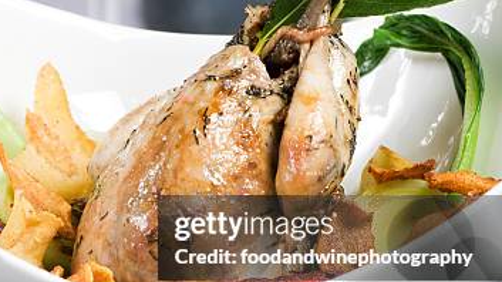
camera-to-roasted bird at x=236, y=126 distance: 56 centimetres
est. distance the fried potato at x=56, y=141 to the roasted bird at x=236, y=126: 9 centimetres
